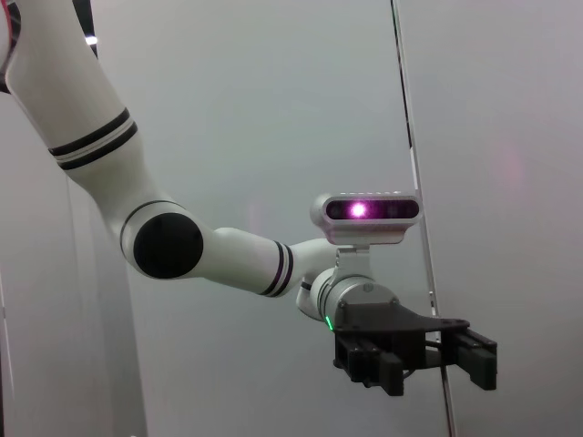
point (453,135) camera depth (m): 0.638
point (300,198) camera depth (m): 0.643
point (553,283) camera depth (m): 0.641
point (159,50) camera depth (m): 0.660
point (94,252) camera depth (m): 0.804
